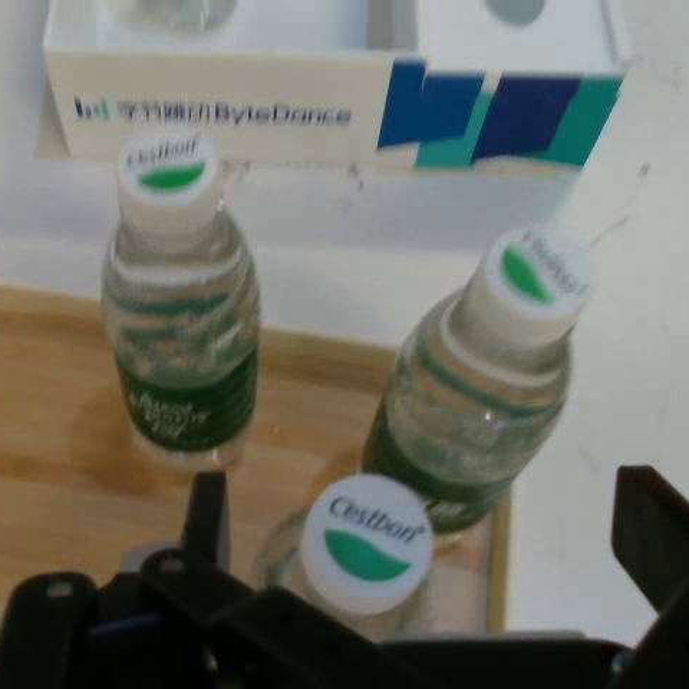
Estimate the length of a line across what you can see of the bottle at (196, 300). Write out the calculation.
Real size ≈ 5.7 cm
Edges: (102, 300), (259, 300)
Apparent size = 259 − 102 = 157 px
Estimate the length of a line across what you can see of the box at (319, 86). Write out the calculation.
Real size ≈ 29.3 cm
Edges: (52, 86), (619, 86)
Apparent size = 619 − 52 = 567 px
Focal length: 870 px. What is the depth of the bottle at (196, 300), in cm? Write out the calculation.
Depth = focal length × real size / apparent size = 870 × 5.7 / 157 = 31.6 cm
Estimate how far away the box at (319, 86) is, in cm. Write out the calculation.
Depth = focal length × real size / apparent size = 870 × 29.3 / 567 = 45.0 cm
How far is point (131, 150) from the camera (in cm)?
26.9
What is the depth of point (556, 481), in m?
0.42
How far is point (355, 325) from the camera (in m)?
0.46
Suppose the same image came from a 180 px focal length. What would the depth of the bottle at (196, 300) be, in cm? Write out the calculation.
Depth = focal length × real size / apparent size = 180 × 5.7 / 157 = 6.5 cm
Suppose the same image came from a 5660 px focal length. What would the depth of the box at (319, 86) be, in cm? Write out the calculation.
Depth = focal length × real size / apparent size = 5660 × 29.3 / 567 = 292.5 cm
